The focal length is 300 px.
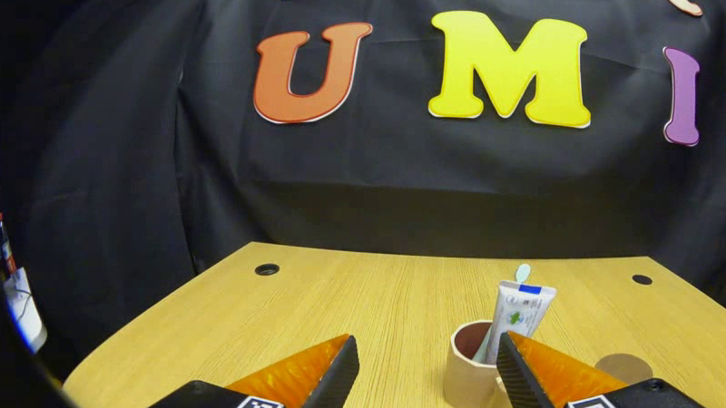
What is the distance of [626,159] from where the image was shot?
43.2cm

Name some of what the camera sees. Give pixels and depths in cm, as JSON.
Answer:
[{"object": "wood-grain tabletop", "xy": [400, 315], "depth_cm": 40.1}]

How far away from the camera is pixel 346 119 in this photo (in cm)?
59.7

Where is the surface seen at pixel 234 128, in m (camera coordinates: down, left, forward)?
(-0.212, 0.329, 0.653)

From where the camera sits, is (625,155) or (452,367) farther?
(625,155)

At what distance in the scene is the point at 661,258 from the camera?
43.3 centimetres

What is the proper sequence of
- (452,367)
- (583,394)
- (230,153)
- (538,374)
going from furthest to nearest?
1. (230,153)
2. (452,367)
3. (538,374)
4. (583,394)

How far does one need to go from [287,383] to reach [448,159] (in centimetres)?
53.2

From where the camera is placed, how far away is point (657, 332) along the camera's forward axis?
221 millimetres

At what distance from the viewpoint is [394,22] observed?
54.5cm

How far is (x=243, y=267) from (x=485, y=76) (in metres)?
0.661

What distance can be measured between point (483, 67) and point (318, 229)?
0.536 m

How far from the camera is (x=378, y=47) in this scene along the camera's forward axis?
0.564 m

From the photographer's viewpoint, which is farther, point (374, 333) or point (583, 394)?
point (374, 333)

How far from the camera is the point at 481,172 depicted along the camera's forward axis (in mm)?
535

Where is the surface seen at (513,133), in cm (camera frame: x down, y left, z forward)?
(-16.5, -28.8, 50.3)

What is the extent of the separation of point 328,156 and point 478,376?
0.535 m

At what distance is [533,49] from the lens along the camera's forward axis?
0.455 meters
